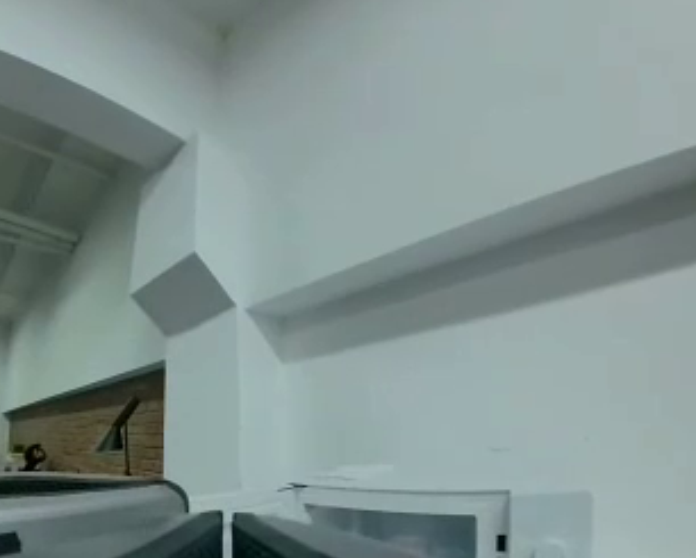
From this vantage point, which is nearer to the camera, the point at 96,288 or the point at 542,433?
the point at 542,433

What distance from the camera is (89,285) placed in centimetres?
196.7

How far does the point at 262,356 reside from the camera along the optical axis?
0.991 m

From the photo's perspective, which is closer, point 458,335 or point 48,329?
point 458,335

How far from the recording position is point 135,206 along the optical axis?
1.870 meters

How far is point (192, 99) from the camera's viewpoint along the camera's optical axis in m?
1.323

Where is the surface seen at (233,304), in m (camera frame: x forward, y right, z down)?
(0.984, -0.337, 0.069)

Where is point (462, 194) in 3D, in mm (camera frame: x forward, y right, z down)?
(769, 247, -180)

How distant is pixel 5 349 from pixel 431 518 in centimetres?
638.5

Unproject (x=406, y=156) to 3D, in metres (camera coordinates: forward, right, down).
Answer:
(0.877, 0.148, -0.300)

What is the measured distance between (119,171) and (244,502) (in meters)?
2.737

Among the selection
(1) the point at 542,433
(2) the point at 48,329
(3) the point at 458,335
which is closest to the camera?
(1) the point at 542,433

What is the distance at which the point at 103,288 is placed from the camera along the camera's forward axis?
1798mm

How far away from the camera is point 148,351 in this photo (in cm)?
130.1

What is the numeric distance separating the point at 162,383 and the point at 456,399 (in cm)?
131.7

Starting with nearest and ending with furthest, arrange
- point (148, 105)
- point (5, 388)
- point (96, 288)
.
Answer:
1. point (148, 105)
2. point (96, 288)
3. point (5, 388)

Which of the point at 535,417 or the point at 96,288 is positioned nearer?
the point at 535,417

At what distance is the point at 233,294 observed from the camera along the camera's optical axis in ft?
3.216

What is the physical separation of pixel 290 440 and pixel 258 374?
22.9cm

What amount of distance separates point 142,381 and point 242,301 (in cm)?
102.6

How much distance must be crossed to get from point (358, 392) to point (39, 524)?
890mm

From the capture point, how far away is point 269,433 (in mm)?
903

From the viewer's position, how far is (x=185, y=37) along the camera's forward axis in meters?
1.470
